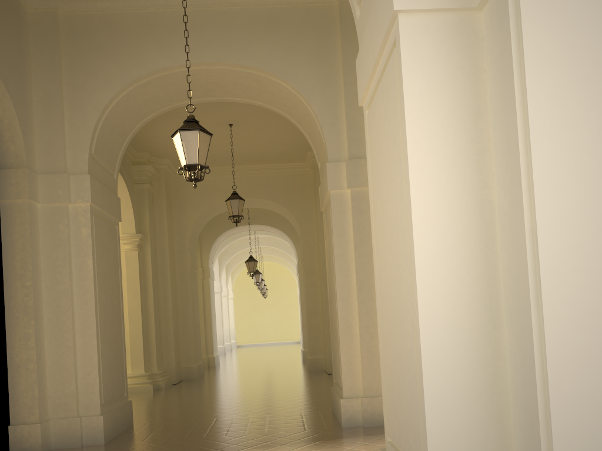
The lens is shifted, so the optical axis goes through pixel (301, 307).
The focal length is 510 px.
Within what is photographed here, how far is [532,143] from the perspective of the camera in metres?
2.93

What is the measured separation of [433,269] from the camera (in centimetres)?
328

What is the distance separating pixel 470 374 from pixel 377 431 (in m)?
4.19

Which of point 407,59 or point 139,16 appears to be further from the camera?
point 139,16

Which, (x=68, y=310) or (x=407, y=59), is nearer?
(x=407, y=59)

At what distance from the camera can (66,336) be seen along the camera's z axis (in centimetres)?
750

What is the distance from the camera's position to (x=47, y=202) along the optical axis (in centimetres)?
751

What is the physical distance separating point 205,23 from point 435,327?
22.2 ft

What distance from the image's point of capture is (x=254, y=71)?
8018 millimetres

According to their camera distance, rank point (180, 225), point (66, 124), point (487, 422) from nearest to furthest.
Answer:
point (487, 422) < point (66, 124) < point (180, 225)

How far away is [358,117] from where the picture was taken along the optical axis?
7768 mm

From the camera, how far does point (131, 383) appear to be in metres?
13.7

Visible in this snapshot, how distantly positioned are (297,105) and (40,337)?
5.31 m

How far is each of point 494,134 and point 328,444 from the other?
15.0 feet

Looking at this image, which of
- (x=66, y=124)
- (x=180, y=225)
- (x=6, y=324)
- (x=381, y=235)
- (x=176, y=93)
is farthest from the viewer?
(x=180, y=225)

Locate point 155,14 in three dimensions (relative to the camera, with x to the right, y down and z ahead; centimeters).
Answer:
(-220, -443, 779)

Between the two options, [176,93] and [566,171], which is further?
[176,93]

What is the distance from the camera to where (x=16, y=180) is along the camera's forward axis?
23.6ft

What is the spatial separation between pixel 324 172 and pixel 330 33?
6.83ft

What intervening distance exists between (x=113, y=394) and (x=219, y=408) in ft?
8.09

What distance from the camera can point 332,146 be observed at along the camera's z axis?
7838 millimetres

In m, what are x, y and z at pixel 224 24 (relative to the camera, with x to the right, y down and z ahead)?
(-1.16, -4.30, 7.82)

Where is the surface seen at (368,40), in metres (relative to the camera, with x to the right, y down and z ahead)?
(0.54, -2.14, 4.12)
